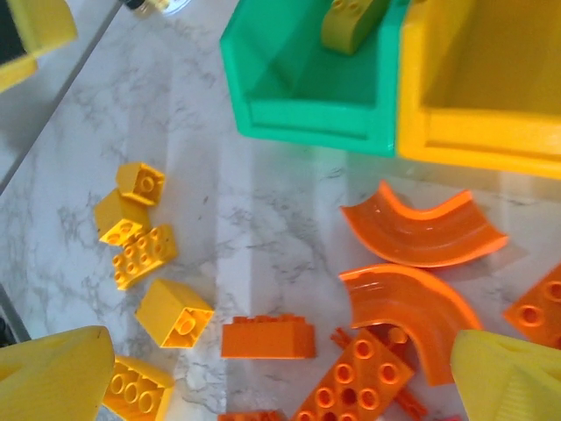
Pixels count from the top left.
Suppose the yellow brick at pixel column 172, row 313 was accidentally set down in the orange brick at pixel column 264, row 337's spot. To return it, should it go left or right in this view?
left

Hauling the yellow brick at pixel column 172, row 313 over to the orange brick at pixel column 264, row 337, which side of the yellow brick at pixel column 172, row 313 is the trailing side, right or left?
left

